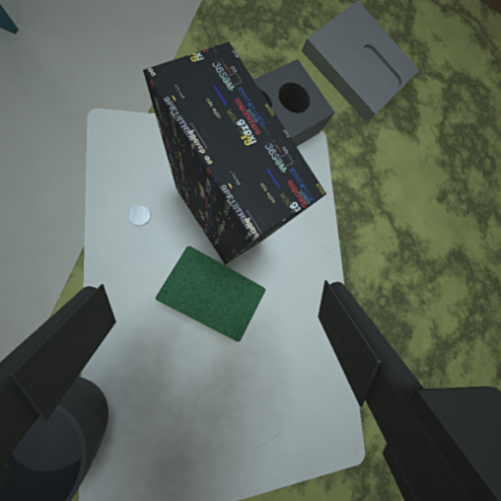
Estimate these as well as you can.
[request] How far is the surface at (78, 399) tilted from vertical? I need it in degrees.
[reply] 3°.
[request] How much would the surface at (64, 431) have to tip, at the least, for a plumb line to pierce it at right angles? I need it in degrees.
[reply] 0°.
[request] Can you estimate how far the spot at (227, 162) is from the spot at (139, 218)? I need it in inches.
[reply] 7.0 inches.
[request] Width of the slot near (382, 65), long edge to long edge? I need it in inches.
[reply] 1.1 inches.
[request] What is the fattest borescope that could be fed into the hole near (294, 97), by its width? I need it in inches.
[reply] 1.7 inches.
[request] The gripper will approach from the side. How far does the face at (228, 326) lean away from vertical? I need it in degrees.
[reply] 90°.
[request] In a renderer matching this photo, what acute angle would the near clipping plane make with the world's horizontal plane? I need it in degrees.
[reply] 15°.
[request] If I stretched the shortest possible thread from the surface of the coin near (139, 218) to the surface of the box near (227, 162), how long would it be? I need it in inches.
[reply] 1.6 inches.
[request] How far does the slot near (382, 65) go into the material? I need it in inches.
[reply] 0.2 inches.
